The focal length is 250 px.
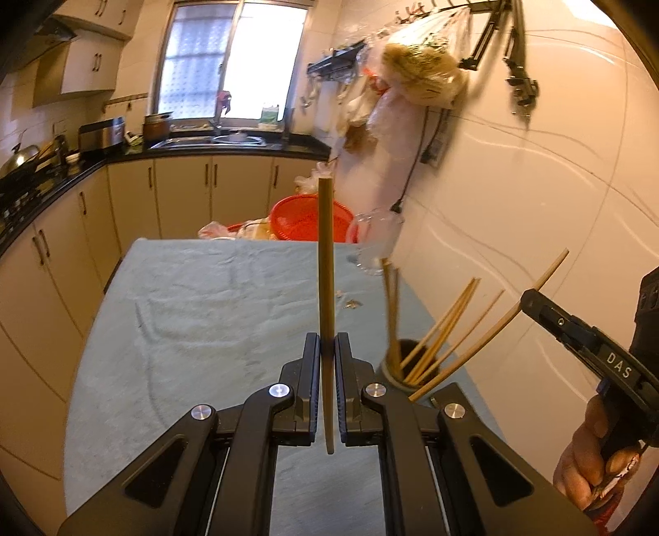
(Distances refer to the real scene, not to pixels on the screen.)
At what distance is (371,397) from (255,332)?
370mm

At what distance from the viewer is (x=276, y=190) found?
149.0 centimetres

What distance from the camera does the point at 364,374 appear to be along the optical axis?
8.8 cm

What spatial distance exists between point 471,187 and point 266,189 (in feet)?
4.031

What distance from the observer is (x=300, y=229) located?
104.6cm

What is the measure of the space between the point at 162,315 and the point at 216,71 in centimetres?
201.1

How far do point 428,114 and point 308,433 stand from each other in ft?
2.731

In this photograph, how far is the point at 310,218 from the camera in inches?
43.42

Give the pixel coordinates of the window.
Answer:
[231,62]

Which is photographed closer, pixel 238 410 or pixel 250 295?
pixel 238 410

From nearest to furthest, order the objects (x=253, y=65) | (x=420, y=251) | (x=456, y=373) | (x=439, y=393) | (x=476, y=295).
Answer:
(x=439, y=393), (x=456, y=373), (x=476, y=295), (x=420, y=251), (x=253, y=65)

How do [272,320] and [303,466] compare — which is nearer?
[303,466]

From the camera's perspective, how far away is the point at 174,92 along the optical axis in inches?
52.68

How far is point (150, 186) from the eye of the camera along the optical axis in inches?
47.11

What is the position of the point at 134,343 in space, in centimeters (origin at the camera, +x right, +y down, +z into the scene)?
(-31.6, 11.3, 31.7)

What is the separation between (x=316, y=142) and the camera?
1.654 meters

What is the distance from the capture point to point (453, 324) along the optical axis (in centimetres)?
31.1

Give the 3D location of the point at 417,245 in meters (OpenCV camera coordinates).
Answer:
(0.282, -0.091, 0.754)
